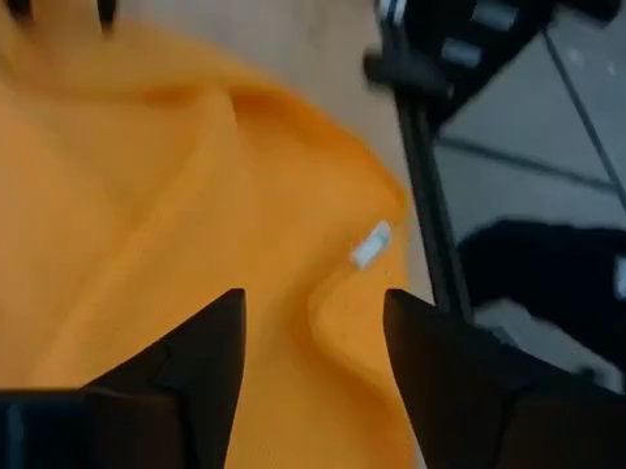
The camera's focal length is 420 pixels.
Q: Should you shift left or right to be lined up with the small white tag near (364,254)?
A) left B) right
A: B
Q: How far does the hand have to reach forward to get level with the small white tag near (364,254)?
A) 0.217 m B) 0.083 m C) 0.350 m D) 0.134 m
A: B
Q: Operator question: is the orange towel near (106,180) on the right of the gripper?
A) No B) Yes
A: A
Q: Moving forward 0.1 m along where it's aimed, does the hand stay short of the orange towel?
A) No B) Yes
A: A
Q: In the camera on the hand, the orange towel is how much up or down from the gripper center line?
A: Up 0.020 m
